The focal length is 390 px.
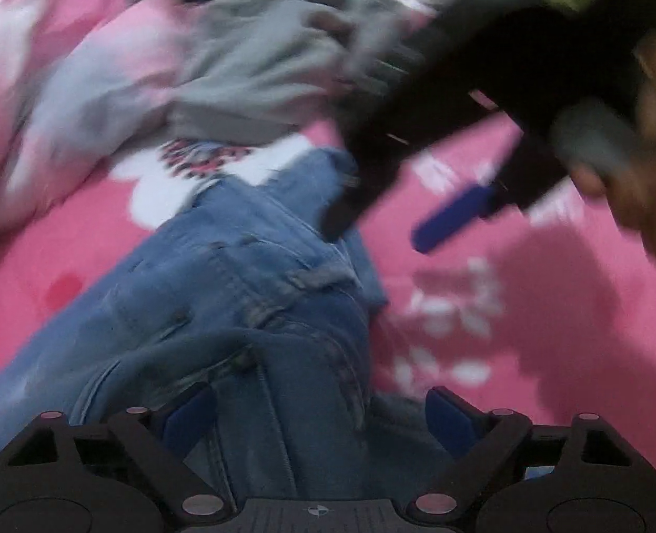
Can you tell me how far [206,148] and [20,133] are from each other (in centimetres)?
22.0

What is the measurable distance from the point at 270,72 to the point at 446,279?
259 mm

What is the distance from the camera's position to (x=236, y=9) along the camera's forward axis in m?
0.407

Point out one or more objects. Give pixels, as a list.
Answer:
- jeans (223, 294)

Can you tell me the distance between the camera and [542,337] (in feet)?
0.655

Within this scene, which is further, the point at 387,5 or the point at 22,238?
the point at 387,5

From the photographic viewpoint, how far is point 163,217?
1.055 feet

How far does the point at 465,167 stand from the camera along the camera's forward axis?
29.9cm

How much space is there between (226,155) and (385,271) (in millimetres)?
209

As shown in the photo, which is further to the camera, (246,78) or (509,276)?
(246,78)

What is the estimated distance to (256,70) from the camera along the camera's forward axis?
1.151 ft

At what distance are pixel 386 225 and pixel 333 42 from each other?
0.227m

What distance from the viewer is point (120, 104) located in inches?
13.59

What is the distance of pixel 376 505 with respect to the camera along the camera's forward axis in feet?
0.191

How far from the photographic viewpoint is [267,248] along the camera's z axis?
0.220m

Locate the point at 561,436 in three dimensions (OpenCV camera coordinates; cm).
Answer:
(5.7, 4.0, 7.6)

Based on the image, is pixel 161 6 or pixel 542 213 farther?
pixel 161 6

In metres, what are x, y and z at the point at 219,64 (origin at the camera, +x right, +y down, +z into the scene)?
(-0.114, -0.220, 0.372)
